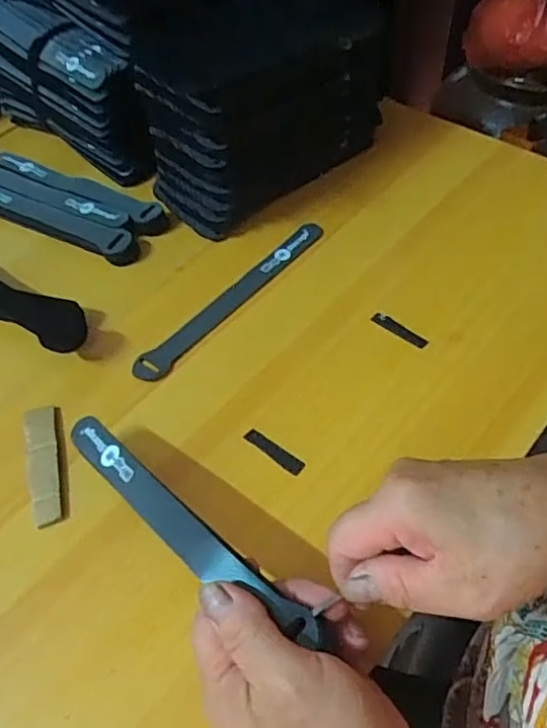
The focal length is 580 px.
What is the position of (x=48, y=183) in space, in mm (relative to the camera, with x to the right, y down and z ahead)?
(-203, -162, 525)

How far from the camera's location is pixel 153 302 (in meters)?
0.474

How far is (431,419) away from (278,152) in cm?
25.6

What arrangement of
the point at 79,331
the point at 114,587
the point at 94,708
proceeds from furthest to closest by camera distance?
the point at 79,331
the point at 114,587
the point at 94,708

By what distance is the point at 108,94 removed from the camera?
47.8cm

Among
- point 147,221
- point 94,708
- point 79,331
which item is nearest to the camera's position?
point 94,708

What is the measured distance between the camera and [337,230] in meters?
0.500

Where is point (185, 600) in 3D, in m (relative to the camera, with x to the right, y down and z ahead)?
(-0.049, 0.131, 0.314)

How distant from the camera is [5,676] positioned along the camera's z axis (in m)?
0.299

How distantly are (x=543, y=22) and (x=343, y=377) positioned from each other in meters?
0.830

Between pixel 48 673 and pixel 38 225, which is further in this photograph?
pixel 38 225

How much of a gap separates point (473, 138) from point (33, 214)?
417 millimetres

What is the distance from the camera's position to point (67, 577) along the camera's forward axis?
327 mm

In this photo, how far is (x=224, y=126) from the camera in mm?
419

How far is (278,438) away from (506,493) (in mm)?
172

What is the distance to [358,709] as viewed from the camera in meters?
0.222

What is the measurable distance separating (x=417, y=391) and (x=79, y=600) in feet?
0.820

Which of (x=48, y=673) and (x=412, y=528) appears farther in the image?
(x=48, y=673)

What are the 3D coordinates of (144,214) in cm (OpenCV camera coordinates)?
(-10.8, -12.5, 48.6)

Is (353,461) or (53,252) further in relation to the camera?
(53,252)

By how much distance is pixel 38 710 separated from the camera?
28.9 cm

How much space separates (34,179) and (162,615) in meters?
0.406

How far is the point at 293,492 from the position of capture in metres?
0.350
